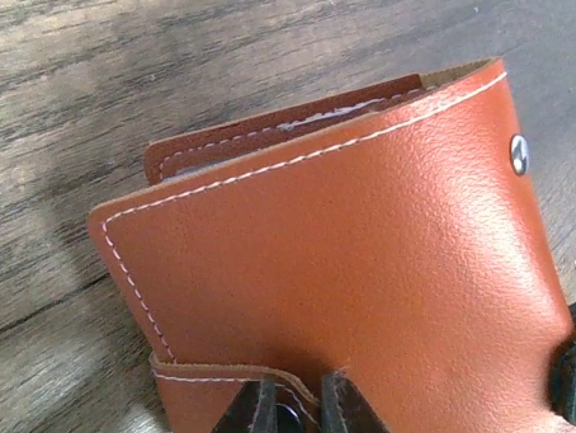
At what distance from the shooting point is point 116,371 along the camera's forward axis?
0.350 feet

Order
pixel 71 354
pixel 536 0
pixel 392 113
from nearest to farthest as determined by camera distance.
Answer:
pixel 392 113 < pixel 71 354 < pixel 536 0

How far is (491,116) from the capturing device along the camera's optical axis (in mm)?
80

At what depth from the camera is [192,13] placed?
12.5cm

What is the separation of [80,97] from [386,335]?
80 mm

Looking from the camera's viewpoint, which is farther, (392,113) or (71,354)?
(71,354)

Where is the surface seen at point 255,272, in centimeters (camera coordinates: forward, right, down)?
(8.5, -0.5, 1.0)

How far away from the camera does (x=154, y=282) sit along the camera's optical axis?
89mm

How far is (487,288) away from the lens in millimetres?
84

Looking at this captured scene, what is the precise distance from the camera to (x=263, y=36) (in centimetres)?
13.7

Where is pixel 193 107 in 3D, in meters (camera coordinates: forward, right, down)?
(0.123, -0.023, -0.027)

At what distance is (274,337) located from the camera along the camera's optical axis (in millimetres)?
88

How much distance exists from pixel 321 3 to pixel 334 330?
0.107 m

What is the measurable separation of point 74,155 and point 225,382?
5.7 cm

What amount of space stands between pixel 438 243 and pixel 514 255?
1.5cm

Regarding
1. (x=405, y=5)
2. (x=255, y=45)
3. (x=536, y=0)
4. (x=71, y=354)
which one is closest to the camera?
(x=71, y=354)

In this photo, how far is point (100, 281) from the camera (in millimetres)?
106

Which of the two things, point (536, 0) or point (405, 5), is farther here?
point (536, 0)

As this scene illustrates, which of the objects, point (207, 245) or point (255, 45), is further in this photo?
point (255, 45)

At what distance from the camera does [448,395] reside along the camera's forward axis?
0.087 metres

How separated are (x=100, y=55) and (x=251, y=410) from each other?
0.082 metres

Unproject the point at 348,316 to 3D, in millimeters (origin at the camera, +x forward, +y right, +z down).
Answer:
(85, 10, 17)

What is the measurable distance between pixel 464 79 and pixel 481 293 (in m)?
0.036
